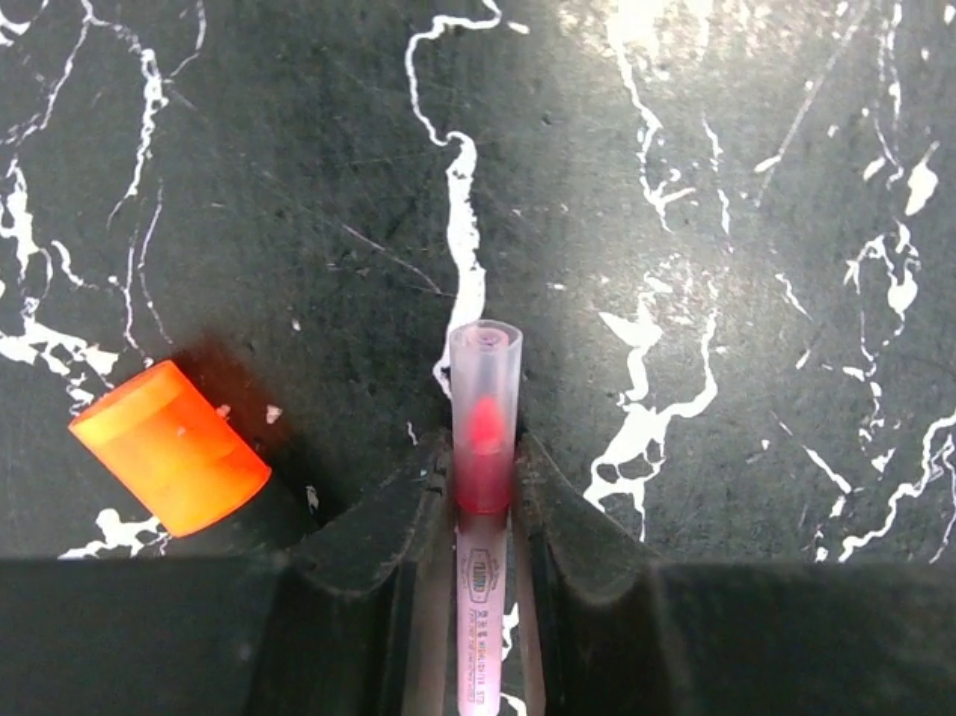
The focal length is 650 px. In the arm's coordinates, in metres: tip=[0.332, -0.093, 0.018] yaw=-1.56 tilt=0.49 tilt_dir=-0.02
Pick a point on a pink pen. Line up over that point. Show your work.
Pink pen: at (483, 339)
Where the gripper would land: (481, 445)
Error right in the image ≈ 0.000 m
Error up in the image ≈ 0.029 m
Image right, in the arm's axes = (cos(yaw), sin(yaw)) = (cos(-1.56), sin(-1.56)) = (0.011, -1.000)
Image up, in the arm's axes = (-sin(yaw), cos(yaw)) = (1.000, 0.011)
Move = error right × image right + error up × image up = 0.000 × (0.011, -1.000) + 0.029 × (1.000, 0.011) = (0.029, 0.000) m
New position = tip + move = (0.332, -0.093) + (0.029, 0.000) = (0.361, -0.093) m
Distance to move = √(0.029² + 0.000²) = 0.029 m
Lined up before moving (within 0.02 m)? 0.029 ≥ 0.02, so no
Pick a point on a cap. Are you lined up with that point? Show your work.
Cap: at (154, 433)
Where the gripper would land: (481, 445)
Error right in the image ≈ -0.066 m
Error up in the image ≈ 0.012 m
Image right, in the arm's axes = (cos(yaw), sin(yaw)) = (cos(-1.56), sin(-1.56)) = (0.011, -1.000)
Image up, in the arm's axes = (-sin(yaw), cos(yaw)) = (1.000, 0.011)
Move = error right × image right + error up × image up = -0.066 × (0.011, -1.000) + 0.012 × (1.000, 0.011) = (0.011, 0.066) m
New position = tip + move = (0.332, -0.093) + (0.011, 0.066) = (0.343, -0.027) m
Distance to move = √(0.011² + 0.066²) = 0.067 m
Lined up (within 0.02 m)? 0.067 ≥ 0.02, so no
